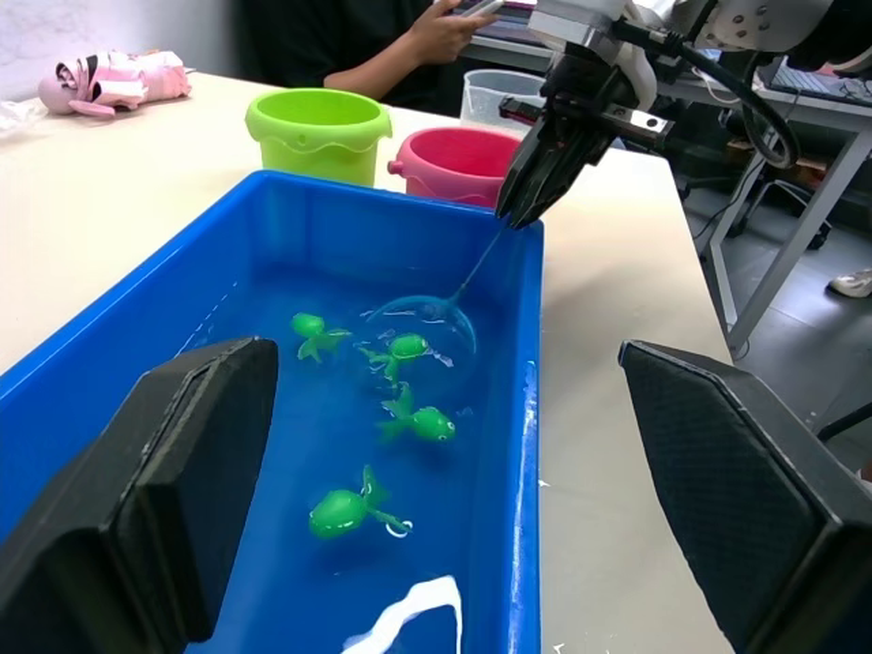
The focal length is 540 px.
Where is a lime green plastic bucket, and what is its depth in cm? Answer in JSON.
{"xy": [316, 132], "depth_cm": 38.4}
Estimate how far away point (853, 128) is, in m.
1.037
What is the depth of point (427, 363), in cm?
29.8
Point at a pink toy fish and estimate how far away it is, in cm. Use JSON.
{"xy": [91, 85], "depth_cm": 58.7}
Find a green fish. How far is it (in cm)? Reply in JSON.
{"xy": [307, 326], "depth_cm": 31.1}
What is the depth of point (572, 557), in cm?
22.6
